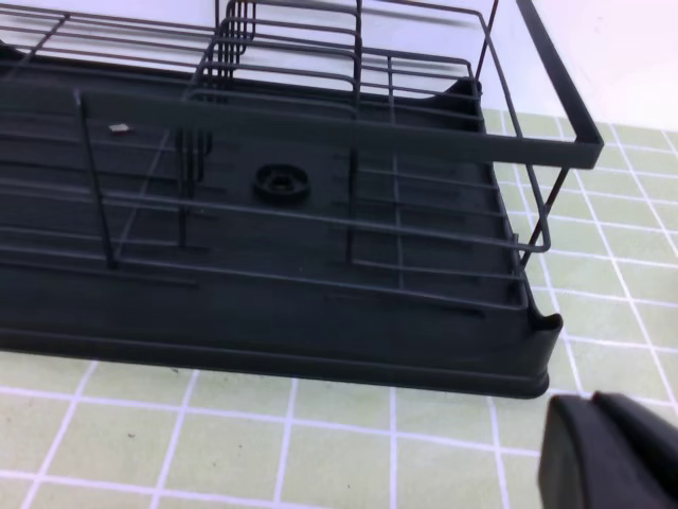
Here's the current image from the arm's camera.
What's the depth of the point at (29, 116) in this frame in mm?
457 mm
How far does the point at (24, 206) lie from the point of view of this shot in mm?
386 mm
Depth check: which is nearer the camera, the point at (652, 175) or the point at (215, 370)?
the point at (215, 370)
Give an estimate of the distance between the point at (272, 223) and the point at (517, 483). (in mm)
205 mm
Estimate how far from the lens the point at (524, 35) is. (in mm)
521 mm
What's the depth to the point at (272, 223) in mm?
402 mm
What's the camera depth reading for the point at (517, 483) in mm?
296 mm
how far between the point at (524, 35) and the point at (24, 206)
(in mm)
394 mm
